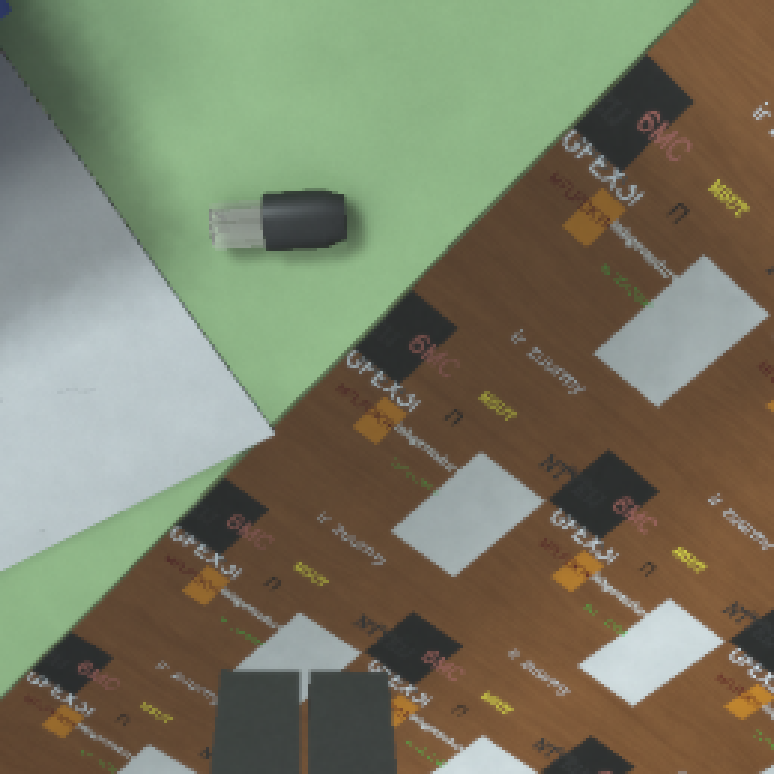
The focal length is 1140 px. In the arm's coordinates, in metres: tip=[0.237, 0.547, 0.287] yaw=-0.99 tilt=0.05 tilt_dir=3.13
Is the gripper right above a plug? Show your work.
Plug: at (279, 222)
Where the gripper would land: (330, 163)
Gap right in the image ~ -0.013 m
Gap up in the image ~ -0.013 m
Image right, in the arm's axes = (cos(yaw), sin(yaw)) = (cos(-0.99), sin(-0.99)) = (0.549, -0.836)
Image up, in the arm's axes = (-sin(yaw), cos(yaw)) = (0.836, 0.549)
Move = gap right * image right + gap up * image up = -0.013 * (0.549, -0.836) + (-0.013) * (0.836, 0.549) = (-0.018, 0.004) m
New position = tip + move = (0.237, 0.547) + (-0.018, 0.004) = (0.219, 0.551) m
Length of the move = sqrt((-0.018)**2 + 0.004**2) = 0.018 m
Lined up (within 0.02 m)? 0.018 < 0.02, so yes
